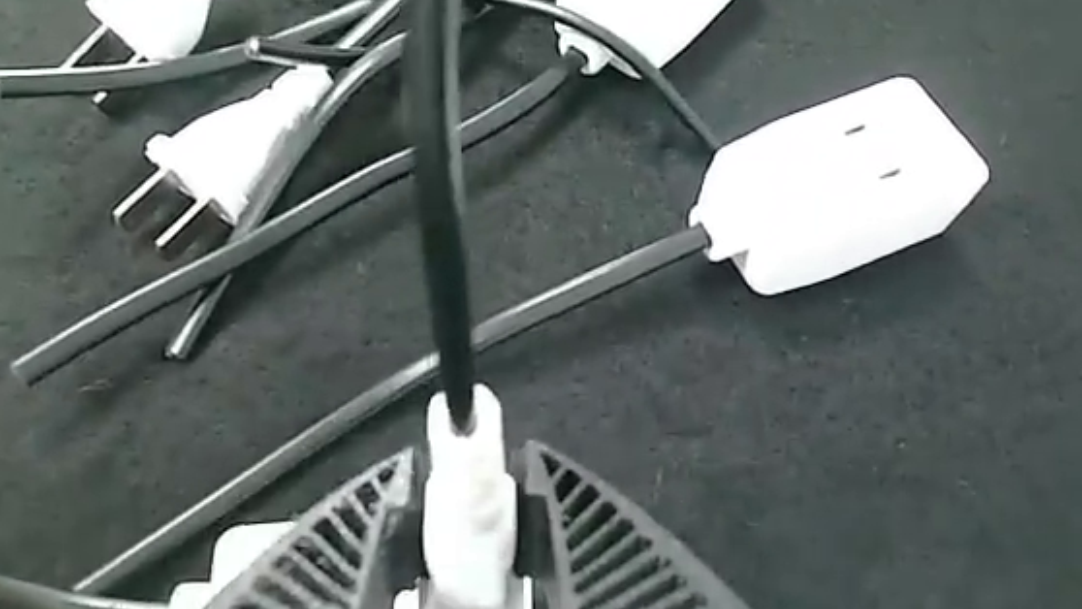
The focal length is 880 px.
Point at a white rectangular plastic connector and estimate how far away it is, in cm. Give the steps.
Pixel: (861, 175)
Opposite edges: (710, 237), (963, 135)
Apparent size = sqrt((963 - 710)**2 + (237 - 135)**2) = 273 px
True size ~ 5.4 cm
Distance = focal length * true size / apparent size = 880 * 5.4 / 273 = 17.4 cm
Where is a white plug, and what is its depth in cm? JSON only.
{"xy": [156, 10], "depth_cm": 19.3}
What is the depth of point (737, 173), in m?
0.170
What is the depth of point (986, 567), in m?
0.156
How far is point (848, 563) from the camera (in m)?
0.156
